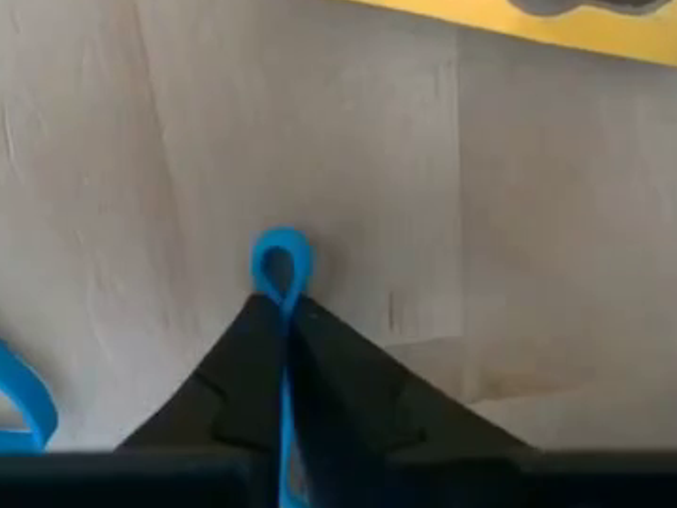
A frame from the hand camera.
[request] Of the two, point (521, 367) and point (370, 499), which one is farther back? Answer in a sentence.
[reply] The farther one is point (521, 367).
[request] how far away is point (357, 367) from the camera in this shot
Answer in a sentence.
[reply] I'd say 8.0 cm.
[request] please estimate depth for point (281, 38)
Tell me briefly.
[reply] Looks like 8.6 cm.
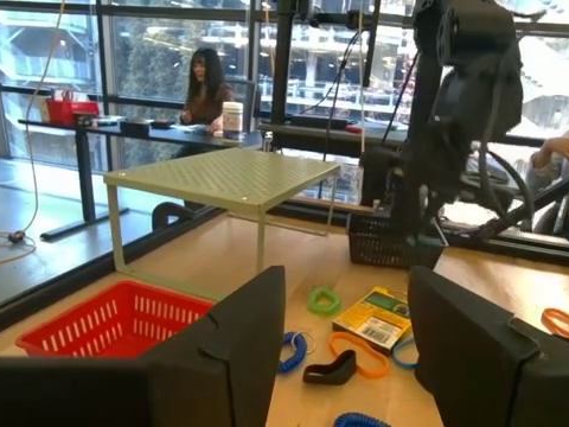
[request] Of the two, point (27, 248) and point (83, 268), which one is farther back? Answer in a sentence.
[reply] The farther one is point (27, 248).
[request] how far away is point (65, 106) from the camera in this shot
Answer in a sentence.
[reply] I'd say 242.5 cm.
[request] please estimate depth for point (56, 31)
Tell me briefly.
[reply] Looks like 355.0 cm.
